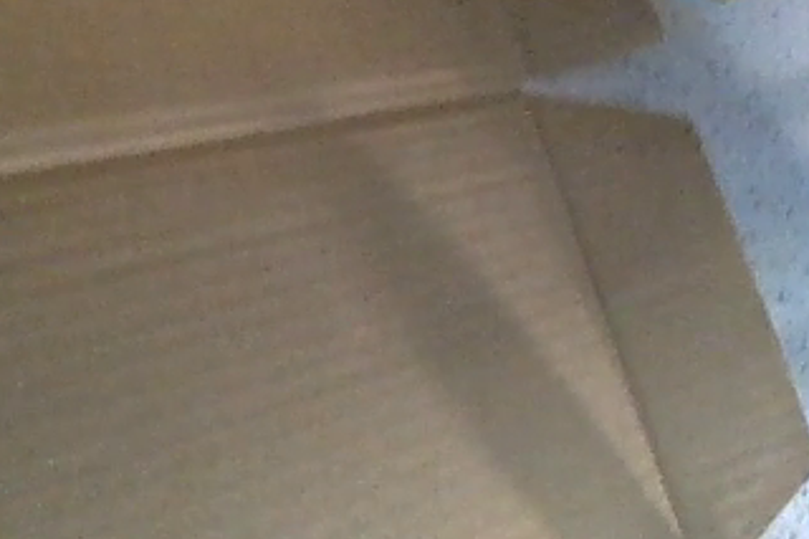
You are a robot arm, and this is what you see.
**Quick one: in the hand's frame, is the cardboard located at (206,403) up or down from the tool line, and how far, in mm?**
down 80 millimeters

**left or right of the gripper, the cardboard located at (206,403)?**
left

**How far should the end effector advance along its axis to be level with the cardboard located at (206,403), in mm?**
around 104 millimeters

